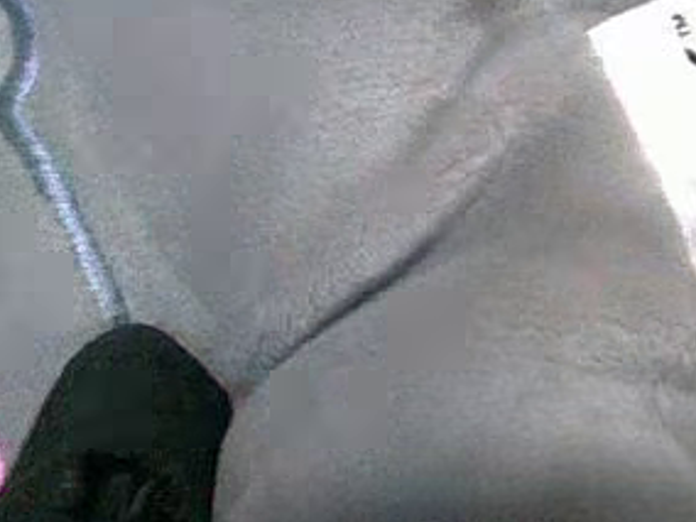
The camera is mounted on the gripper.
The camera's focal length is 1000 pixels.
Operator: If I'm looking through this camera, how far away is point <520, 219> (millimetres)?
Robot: About 83mm.
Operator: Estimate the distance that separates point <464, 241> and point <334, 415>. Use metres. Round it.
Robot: The distance is about 0.02m.
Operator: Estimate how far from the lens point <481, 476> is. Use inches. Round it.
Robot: Approximately 3in.
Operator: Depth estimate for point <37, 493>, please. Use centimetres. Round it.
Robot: 7cm or so.
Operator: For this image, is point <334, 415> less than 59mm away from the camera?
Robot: No
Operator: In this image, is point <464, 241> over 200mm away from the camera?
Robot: No
